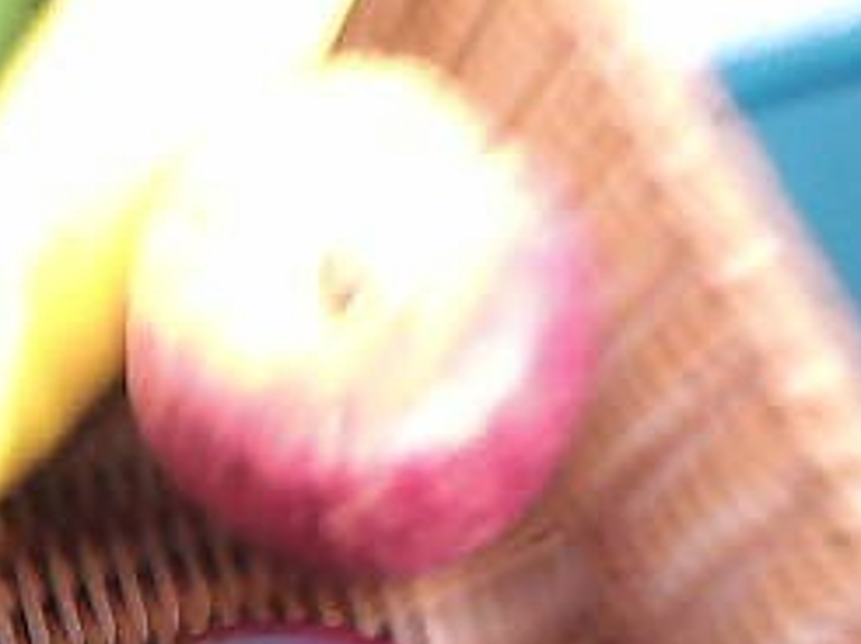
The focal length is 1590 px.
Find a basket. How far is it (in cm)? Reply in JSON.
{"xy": [750, 568], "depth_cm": 23.6}
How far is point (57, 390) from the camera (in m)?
0.247
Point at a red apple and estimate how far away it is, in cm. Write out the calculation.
Pixel: (362, 281)
Edges: (189, 160), (531, 501)
Size in pixels = √((531 - 189)² + (501 - 160)²) = 483 px
True size ≈ 6.9 cm
Depth = focal length · true size / size in pixels = 1590 · 6.9 / 483 = 22.7 cm
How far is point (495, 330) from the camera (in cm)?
21.5
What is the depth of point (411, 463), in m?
0.214
